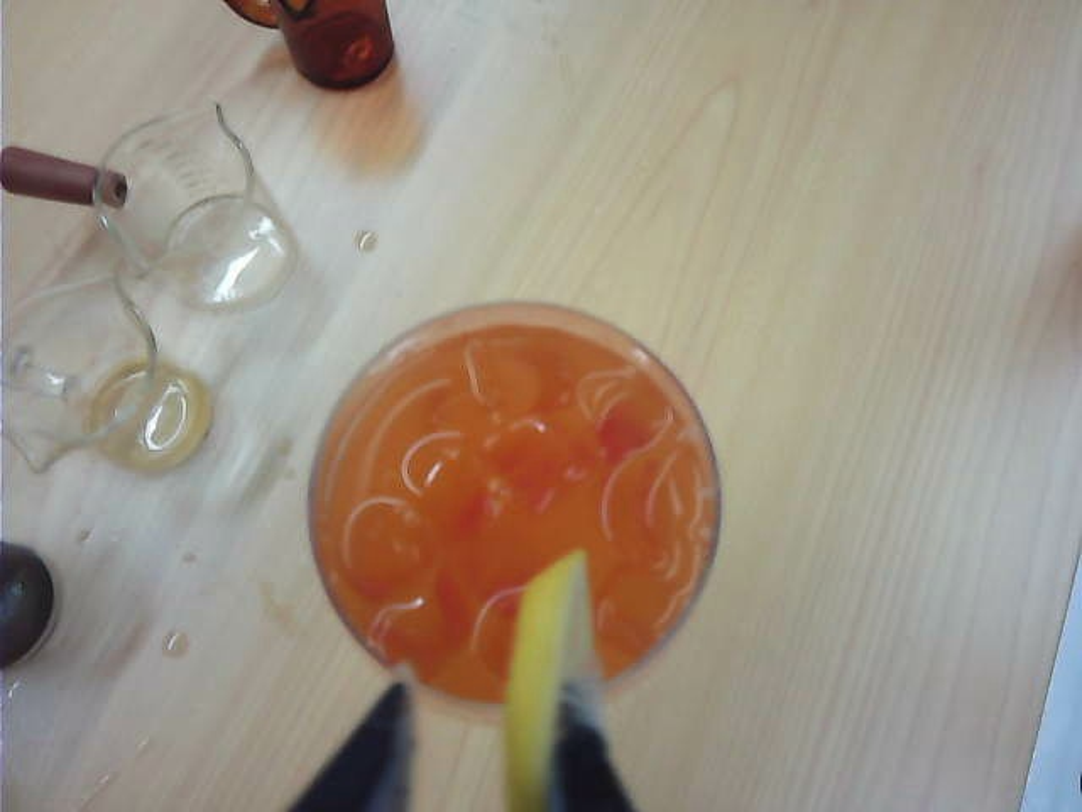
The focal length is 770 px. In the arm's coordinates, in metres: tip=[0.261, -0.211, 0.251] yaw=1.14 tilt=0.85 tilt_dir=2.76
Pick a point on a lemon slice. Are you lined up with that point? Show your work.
Lemon slice: at (535, 697)
Going straight down, the gripper lands at: (509, 707)
Offset right in the picture ≈ 0.008 m
Offset up in the picture ≈ 0.002 m
Picture right, in the arm's axes = (cos(yaw), sin(yaw)) = (cos(1.14), sin(1.14)) = (0.418, 0.909)
Picture up, in the arm's axes = (-sin(yaw), cos(yaw)) = (-0.909, 0.418)
Move = offset right × picture right + offset up × picture up = 0.008 × (0.418, 0.909) + 0.002 × (-0.909, 0.418) = (0.002, 0.008) m
Target = tip + move = (0.261, -0.211) + (0.002, 0.008) = (0.263, -0.203) m
Distance to move = √(0.002² + 0.008²) = 0.008 m
Lined up (within 0.02 m)? 0.008 < 0.02, so yes
